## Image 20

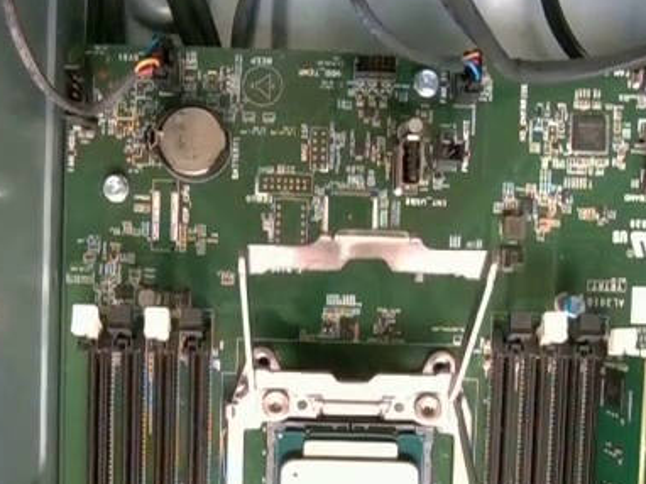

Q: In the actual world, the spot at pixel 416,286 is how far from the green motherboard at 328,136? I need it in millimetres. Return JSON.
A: {"estimate_mm": 55}
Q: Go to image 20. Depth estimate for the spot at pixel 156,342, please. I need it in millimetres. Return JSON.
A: {"estimate_mm": 200}
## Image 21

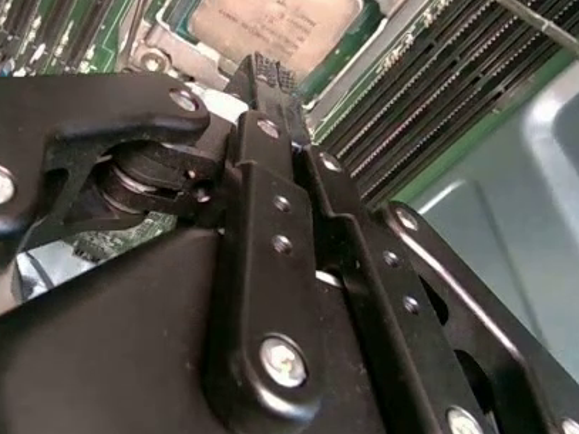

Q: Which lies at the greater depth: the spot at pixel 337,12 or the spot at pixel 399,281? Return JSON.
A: {"estimate": "spot at pixel 337,12"}
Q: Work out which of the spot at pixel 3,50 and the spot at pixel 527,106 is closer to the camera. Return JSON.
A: {"estimate": "spot at pixel 3,50"}
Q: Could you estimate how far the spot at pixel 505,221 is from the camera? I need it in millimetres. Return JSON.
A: {"estimate_mm": 191}
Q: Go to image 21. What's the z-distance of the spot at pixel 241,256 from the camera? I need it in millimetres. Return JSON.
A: {"estimate_mm": 82}
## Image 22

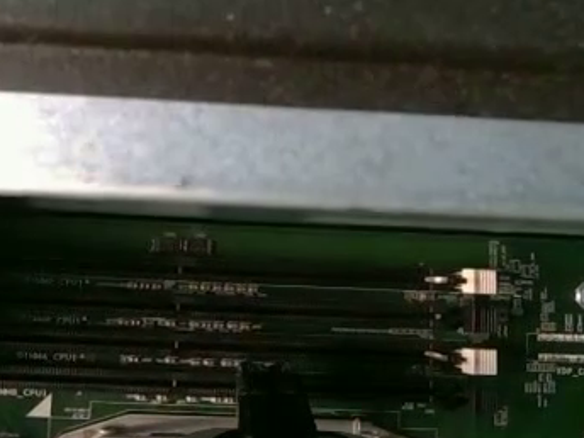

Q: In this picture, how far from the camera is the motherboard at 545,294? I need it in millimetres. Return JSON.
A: {"estimate_mm": 207}
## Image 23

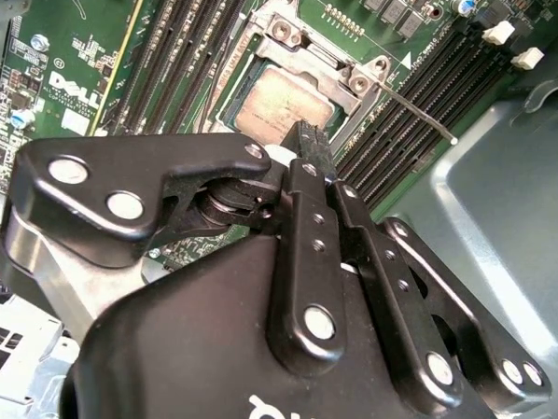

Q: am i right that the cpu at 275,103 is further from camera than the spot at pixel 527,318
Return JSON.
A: {"estimate": true}
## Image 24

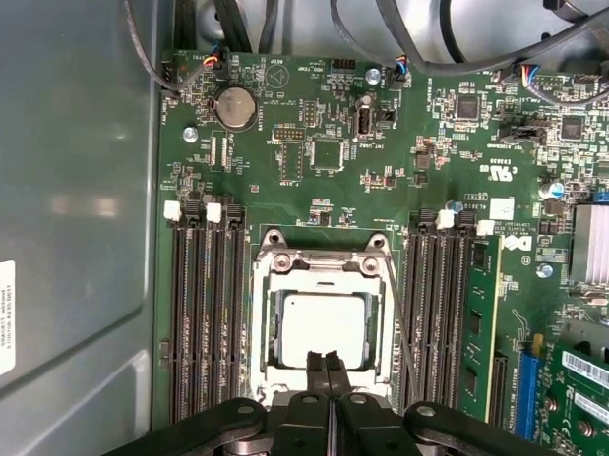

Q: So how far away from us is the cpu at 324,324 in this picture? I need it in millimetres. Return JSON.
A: {"estimate_mm": 204}
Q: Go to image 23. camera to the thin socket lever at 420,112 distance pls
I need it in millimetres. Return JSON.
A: {"estimate_mm": 200}
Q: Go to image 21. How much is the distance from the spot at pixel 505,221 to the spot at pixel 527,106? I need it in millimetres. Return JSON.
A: {"estimate_mm": 44}
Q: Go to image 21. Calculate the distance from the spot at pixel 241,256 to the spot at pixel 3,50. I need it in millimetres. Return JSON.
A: {"estimate_mm": 136}
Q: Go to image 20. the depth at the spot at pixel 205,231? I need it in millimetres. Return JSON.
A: {"estimate_mm": 212}
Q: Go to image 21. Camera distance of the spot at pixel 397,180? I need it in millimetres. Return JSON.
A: {"estimate_mm": 223}
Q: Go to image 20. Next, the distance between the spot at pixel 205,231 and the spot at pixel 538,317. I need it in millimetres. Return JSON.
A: {"estimate_mm": 107}
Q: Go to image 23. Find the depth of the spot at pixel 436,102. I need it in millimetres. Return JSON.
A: {"estimate_mm": 197}
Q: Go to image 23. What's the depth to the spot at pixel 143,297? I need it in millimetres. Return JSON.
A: {"estimate_mm": 63}
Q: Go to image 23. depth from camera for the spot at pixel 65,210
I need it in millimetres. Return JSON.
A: {"estimate_mm": 66}
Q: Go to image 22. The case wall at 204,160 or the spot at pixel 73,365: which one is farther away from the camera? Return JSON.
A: {"estimate": "spot at pixel 73,365"}
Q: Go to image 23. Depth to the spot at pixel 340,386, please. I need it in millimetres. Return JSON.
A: {"estimate_mm": 67}
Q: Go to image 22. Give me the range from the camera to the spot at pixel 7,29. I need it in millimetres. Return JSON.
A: {"estimate_mm": 42}
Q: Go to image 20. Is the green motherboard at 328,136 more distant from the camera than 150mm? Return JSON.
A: {"estimate": true}
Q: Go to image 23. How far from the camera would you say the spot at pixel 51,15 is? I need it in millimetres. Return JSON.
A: {"estimate_mm": 177}
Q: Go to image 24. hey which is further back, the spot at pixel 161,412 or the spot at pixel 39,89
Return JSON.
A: {"estimate": "spot at pixel 161,412"}
